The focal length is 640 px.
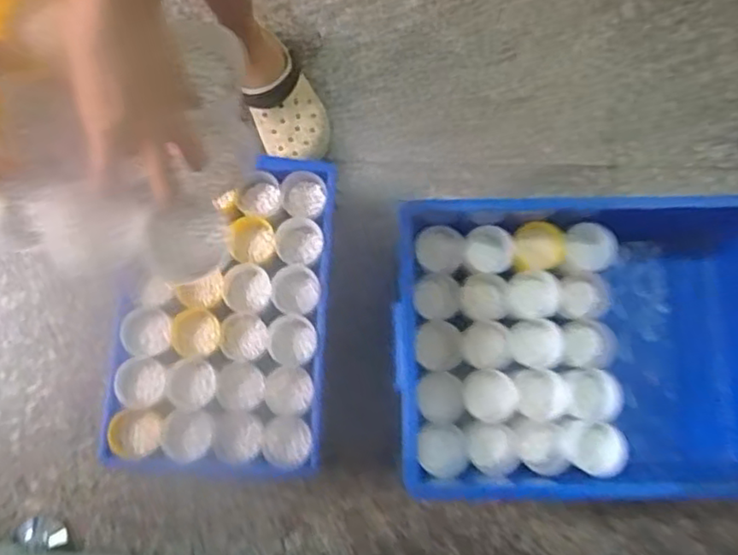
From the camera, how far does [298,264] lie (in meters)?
0.843

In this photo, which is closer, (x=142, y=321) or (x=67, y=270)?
(x=142, y=321)

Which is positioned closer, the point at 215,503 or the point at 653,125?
the point at 215,503

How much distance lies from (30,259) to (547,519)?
0.820 m

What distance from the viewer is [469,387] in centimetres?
80.2

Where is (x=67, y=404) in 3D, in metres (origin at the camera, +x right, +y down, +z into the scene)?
(-0.418, 0.175, 0.890)

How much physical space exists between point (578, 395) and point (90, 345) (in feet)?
2.151

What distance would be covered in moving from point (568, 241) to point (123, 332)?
580 mm

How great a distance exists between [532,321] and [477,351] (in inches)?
3.17

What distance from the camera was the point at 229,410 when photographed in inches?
32.20

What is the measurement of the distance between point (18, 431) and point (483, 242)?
2.245ft

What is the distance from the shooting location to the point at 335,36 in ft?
3.225

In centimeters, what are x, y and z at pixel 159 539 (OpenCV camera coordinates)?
(-27.5, 34.3, 84.9)

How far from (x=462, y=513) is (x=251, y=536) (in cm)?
28.7

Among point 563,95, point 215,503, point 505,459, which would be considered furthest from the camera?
point 563,95

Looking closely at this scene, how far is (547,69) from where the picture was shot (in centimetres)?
98.8

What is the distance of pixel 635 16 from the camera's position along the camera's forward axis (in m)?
1.005

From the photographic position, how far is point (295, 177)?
846 millimetres

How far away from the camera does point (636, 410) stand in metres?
0.821

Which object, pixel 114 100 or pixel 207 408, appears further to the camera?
pixel 207 408

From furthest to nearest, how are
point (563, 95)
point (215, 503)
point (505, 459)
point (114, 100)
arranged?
point (563, 95)
point (215, 503)
point (505, 459)
point (114, 100)

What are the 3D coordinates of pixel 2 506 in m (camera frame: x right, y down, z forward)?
(-0.494, 0.309, 0.866)

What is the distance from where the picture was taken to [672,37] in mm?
1005
